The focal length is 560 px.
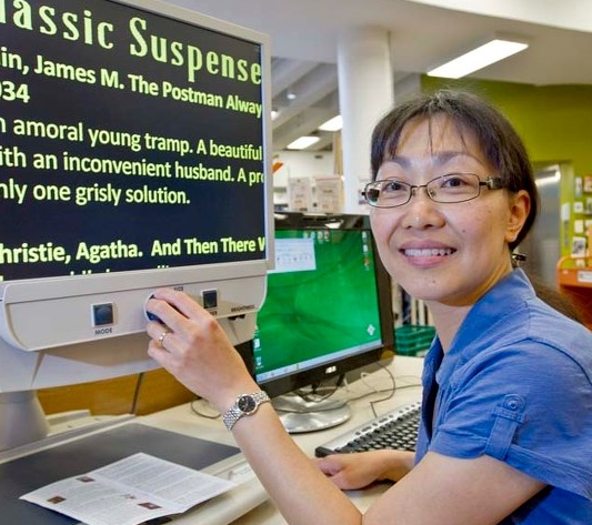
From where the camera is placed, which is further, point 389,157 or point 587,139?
point 587,139

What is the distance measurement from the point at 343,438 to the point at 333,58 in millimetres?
4206

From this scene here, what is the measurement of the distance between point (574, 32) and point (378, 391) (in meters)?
4.00

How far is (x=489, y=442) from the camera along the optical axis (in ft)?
1.89

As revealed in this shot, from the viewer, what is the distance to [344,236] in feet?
4.38

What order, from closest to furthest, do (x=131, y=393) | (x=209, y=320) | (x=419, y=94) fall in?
(x=209, y=320), (x=419, y=94), (x=131, y=393)

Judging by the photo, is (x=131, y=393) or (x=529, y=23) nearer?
(x=131, y=393)

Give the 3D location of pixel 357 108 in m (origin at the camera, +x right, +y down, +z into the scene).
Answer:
(0.46, -1.15, 4.25)

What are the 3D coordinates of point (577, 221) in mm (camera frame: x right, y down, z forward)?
(3156, -457, 6319)

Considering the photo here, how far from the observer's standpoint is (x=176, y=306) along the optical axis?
2.51 feet

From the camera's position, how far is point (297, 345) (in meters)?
1.17

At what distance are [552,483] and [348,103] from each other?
401 centimetres

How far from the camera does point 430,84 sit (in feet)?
18.5

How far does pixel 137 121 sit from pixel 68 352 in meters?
0.32

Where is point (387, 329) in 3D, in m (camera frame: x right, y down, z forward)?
(0.24, 0.18, 1.45)

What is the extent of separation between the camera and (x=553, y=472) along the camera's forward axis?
0.57 meters

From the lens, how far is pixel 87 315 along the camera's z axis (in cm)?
70

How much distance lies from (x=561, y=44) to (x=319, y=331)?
4.36m

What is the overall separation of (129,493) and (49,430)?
323mm

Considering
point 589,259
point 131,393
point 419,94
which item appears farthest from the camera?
point 589,259

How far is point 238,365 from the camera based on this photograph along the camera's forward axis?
0.73 meters

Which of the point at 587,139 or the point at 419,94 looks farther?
the point at 587,139

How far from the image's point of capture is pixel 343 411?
1.26 metres
